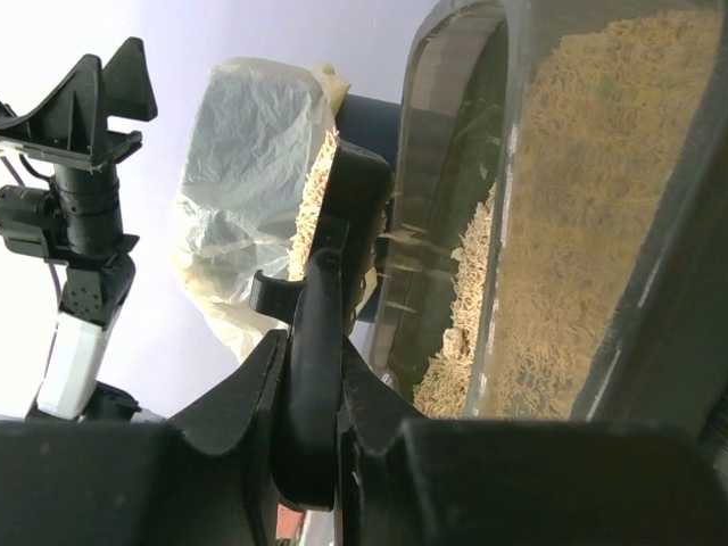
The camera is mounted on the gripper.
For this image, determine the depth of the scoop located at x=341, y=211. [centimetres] 18.3 cm
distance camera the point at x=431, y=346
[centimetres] 42.3 cm
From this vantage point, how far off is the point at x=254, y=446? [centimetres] 6.7 cm
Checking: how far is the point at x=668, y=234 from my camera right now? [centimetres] 14.7 cm
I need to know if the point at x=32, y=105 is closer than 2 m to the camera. yes
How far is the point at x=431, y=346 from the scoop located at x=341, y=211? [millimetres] 263 mm
